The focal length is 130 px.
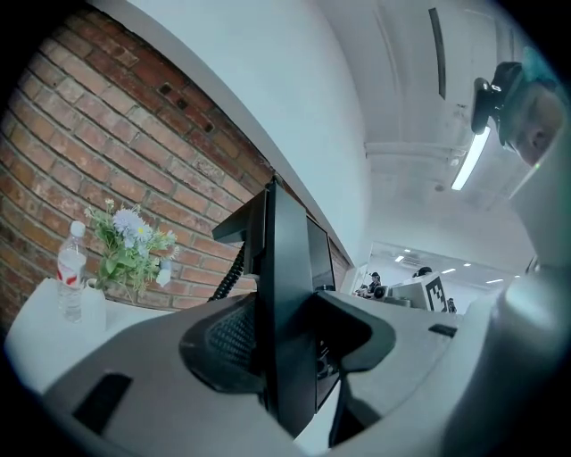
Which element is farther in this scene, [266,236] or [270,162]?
[270,162]

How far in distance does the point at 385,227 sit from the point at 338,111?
2799mm

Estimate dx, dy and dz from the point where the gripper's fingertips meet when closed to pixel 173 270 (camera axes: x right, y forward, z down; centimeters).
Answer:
(-37.8, 24.7, 8.9)

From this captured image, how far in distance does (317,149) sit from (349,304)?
73.0 centimetres

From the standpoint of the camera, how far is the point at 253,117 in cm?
33.4

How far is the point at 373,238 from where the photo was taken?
2.724 metres

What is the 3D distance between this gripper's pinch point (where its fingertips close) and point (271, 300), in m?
0.039

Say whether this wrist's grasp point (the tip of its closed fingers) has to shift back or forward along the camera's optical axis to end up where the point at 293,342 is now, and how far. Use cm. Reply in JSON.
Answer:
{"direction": "back", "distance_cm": 3.9}

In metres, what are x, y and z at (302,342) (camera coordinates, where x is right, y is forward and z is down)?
(0.011, 0.075, 0.078)

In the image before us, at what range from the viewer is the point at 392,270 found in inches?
206.85

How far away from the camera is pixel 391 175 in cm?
211.4

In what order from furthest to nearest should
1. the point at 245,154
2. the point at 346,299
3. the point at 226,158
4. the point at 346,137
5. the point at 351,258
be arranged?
the point at 351,258
the point at 346,137
the point at 245,154
the point at 226,158
the point at 346,299

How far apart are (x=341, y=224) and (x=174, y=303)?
122.6 cm

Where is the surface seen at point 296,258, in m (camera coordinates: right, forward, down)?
(0.007, 0.095, 0.022)

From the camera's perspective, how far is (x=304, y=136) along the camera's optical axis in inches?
20.98

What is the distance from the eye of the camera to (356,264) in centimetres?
259.2

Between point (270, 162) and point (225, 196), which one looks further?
point (270, 162)

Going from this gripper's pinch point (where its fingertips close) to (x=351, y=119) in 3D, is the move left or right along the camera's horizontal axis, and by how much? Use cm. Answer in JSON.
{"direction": "right", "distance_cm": 62.9}

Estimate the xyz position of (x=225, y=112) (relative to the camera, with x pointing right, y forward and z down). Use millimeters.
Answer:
(-200, 341, -376)

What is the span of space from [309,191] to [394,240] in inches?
117.55

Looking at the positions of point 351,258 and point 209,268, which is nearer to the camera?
point 209,268

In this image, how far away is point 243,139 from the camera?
0.464 meters

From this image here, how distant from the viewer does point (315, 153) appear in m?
0.624

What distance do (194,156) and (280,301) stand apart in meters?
0.480

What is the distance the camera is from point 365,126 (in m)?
1.523

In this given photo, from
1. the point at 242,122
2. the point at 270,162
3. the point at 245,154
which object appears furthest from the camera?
the point at 270,162

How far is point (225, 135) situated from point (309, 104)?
43.0 centimetres
